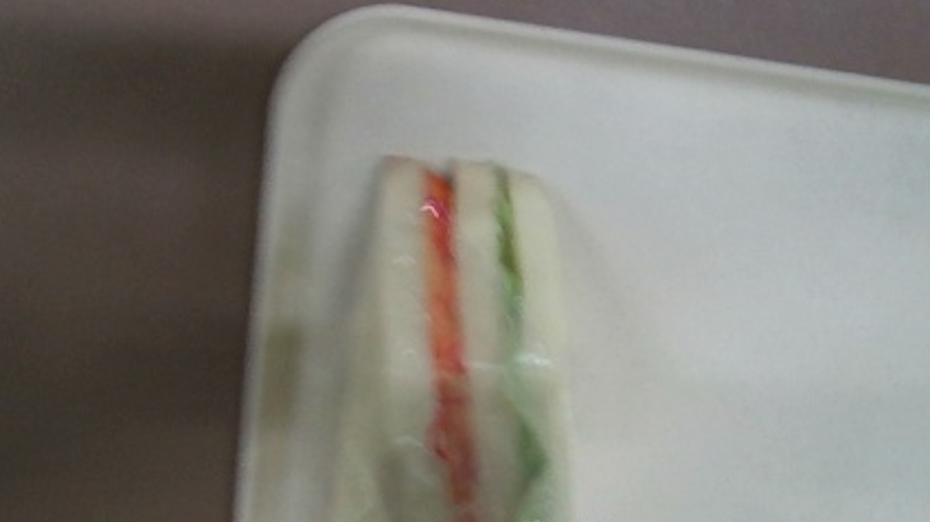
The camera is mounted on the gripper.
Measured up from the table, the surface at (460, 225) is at twenty-nine millimetres.
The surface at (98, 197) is zero millimetres above the table.
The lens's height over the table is two hundred fifty-five millimetres.
